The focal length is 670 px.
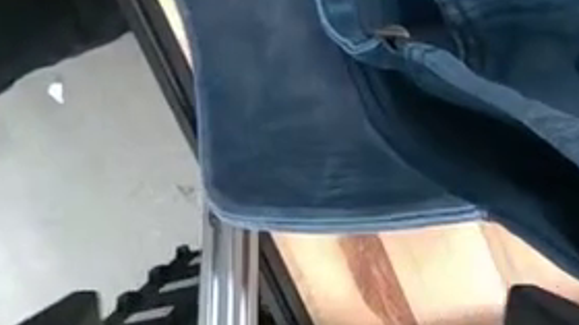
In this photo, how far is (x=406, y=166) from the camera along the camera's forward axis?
227mm

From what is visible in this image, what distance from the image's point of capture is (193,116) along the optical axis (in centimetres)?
32.2

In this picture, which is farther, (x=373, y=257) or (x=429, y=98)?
(x=373, y=257)

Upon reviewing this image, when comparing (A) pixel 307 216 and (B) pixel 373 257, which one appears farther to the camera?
(B) pixel 373 257

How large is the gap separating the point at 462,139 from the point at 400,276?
114 mm

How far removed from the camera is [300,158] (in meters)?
0.26

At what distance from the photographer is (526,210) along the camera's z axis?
19.3cm

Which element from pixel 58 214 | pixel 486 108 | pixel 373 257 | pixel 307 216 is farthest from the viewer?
pixel 58 214

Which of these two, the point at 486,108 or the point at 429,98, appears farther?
the point at 429,98

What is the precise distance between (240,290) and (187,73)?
0.11 m

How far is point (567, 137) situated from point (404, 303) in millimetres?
159

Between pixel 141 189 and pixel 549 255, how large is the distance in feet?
3.92

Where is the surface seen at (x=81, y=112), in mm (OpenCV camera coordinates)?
(-409, -96, 1310)

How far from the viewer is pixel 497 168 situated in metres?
0.20

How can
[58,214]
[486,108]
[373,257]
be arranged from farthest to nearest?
[58,214] > [373,257] > [486,108]

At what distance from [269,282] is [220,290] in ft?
0.18

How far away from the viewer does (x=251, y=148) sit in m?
0.27

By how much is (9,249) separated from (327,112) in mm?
1506

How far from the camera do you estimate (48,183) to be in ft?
4.69

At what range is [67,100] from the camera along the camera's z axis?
1314mm

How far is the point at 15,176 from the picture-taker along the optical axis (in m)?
1.47

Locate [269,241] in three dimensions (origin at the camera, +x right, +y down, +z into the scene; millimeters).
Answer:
(-10, 39, 334)

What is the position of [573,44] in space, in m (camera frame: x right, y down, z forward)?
(0.096, -0.039, 0.235)
